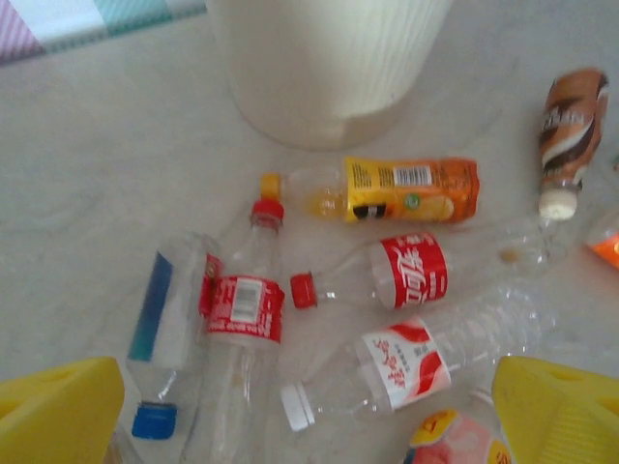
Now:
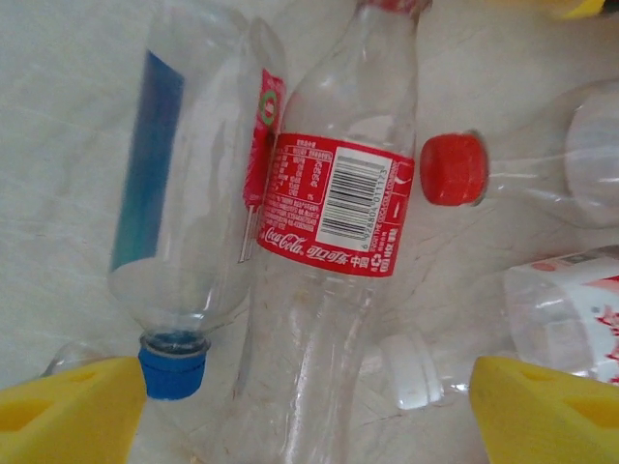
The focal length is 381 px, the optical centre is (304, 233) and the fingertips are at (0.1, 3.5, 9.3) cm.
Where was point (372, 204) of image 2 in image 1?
[255, 300]
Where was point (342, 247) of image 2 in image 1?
[243, 322]
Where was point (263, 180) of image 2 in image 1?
[210, 303]
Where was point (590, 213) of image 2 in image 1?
[378, 302]
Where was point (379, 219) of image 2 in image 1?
[260, 308]
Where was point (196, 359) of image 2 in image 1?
[170, 412]
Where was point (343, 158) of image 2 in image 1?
[240, 282]
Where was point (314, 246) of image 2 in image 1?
[229, 323]
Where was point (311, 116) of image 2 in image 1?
[229, 269]
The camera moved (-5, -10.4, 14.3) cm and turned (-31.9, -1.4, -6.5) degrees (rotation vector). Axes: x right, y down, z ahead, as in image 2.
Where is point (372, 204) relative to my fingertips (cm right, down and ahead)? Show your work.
In image 1: (255, 300)
Lens distortion: small
Corrected for the turn = (255, 300) rotated by (31.9, 1.4, 6.5) degrees = (267, 74)
Shift in y = 74 - 204 = -130 px
Pixels from centre = 74 - 233 = -159 px
Depth = (focal length * move down - pixels from centre * move ahead) / shift = (381 * (-10.4) - (-159) * 14.3) / (-130) = (-3962.4 - (-2273.7)) / (-130) = -1688.7 / (-130) = 13.0 cm
Right of the camera = (x - centre x) * depth / focal length = (372 - 304) * 13.0 / 381 = 2.3 cm
Down from the camera = (y - centre y) * depth / focal length = (204 - 233) * 13.0 / 381 = -1.0 cm
From the fingertips = (right, down, depth) - fingertips = (2.3, -1.0, 13.0) - (0.1, 3.5, 9.3) = (2.2, -4.5, 3.7) cm
If I closed now, would that point be between the fingertips? no
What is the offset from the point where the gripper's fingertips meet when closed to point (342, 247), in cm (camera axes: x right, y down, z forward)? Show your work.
In image 1: (243, 322)
Lens distortion: small
Corrected for the turn = (243, 322) rotated by (31.9, 1.4, 6.5) degrees = (253, 97)
Shift in y = 97 - 247 = -150 px
Pixels from centre = 97 - 233 = -136 px
Depth = (focal length * move down - pixels from centre * move ahead) / shift = (381 * (-10.4) - (-136) * 14.3) / (-150) = (-3962.4 - (-1944.8)) / (-150) = -2017.6 / (-150) = 13.5 cm
Right of the camera = (x - centre x) * depth / focal length = (342 - 304) * 13.5 / 381 = 1.3 cm
Down from the camera = (y - centre y) * depth / focal length = (247 - 233) * 13.5 / 381 = 0.5 cm
From the fingertips = (right, down, depth) - fingertips = (1.3, 0.5, 13.5) - (0.1, 3.5, 9.3) = (1.2, -3.0, 4.2) cm
If I closed now, would that point be between the fingertips? no
